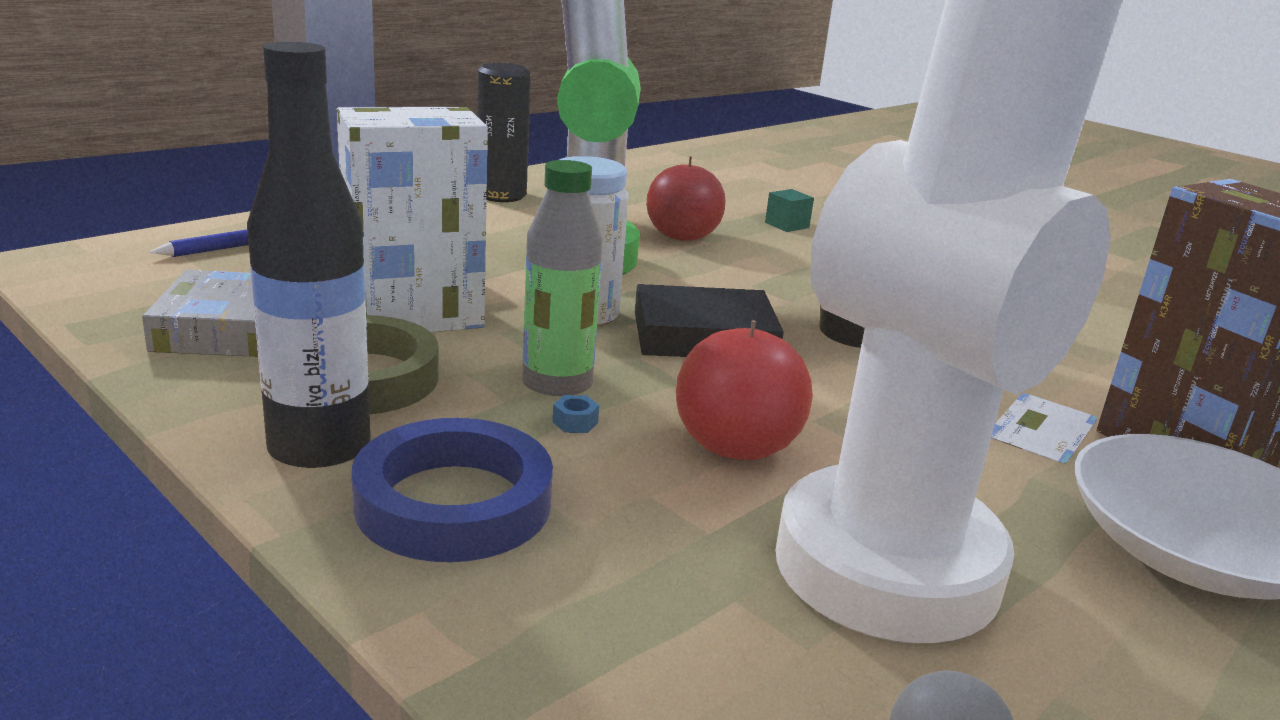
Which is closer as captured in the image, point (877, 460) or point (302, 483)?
point (877, 460)

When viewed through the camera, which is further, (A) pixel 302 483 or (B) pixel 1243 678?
(A) pixel 302 483

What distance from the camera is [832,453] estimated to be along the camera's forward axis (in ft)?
2.16

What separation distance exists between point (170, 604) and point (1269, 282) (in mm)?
1542

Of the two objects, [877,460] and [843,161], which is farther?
[843,161]

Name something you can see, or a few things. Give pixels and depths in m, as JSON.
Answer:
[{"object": "cube", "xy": [789, 210], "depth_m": 1.051}, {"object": "box", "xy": [419, 210], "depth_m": 0.728}]

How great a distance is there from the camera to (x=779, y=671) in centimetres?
47.3

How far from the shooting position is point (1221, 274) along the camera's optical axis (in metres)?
0.62

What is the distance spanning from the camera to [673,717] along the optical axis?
0.44 metres

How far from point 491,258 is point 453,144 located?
215 millimetres

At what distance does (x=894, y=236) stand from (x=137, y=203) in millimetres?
3314

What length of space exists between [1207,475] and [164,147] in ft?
12.84

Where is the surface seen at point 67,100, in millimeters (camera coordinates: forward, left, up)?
(3548, 1973, 894)

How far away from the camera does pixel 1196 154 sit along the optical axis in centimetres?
156.7

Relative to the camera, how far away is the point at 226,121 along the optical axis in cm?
392.6

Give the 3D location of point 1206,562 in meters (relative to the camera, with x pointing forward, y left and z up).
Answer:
(0.574, -0.316, -0.113)

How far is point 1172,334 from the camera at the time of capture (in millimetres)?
655

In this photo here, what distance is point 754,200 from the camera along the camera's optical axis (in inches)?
45.46
